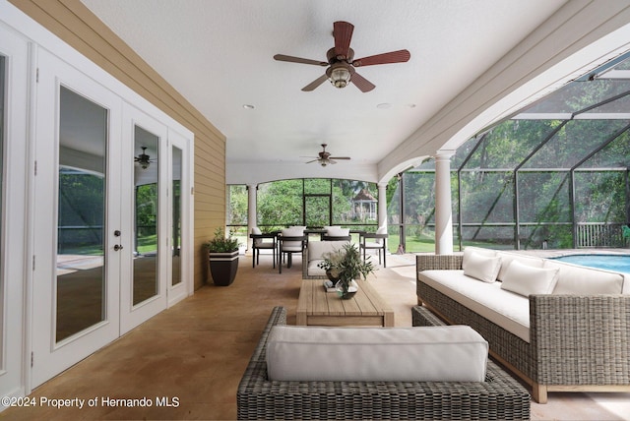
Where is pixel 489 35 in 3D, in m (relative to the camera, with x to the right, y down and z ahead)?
(1.63, -1.63, 2.83)

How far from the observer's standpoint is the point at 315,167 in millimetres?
9844

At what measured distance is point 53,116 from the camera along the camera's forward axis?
2.28m

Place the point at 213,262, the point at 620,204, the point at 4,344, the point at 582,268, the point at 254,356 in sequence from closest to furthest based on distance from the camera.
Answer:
the point at 254,356 → the point at 4,344 → the point at 582,268 → the point at 213,262 → the point at 620,204

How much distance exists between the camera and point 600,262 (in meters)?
7.18

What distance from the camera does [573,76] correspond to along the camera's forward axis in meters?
2.81

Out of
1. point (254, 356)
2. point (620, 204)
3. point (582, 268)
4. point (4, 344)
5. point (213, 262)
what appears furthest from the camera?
point (620, 204)

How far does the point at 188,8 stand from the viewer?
248 cm

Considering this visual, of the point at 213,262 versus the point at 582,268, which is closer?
the point at 582,268

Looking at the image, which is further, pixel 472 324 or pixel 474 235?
pixel 474 235

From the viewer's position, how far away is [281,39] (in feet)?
9.62

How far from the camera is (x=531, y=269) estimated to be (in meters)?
2.70

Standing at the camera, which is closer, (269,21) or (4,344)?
(4,344)

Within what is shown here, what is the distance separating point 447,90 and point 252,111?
115 inches

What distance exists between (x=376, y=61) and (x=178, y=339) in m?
3.16

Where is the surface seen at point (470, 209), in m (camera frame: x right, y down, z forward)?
(4.53, -0.04, 8.89)

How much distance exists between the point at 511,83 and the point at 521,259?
1.81 meters

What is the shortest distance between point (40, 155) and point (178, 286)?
2.57m

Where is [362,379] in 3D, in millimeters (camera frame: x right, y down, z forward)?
(150, 529, 953)

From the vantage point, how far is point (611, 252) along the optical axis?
7.46m

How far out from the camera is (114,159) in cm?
295

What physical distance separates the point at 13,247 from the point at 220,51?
241cm

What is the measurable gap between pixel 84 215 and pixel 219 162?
363 cm
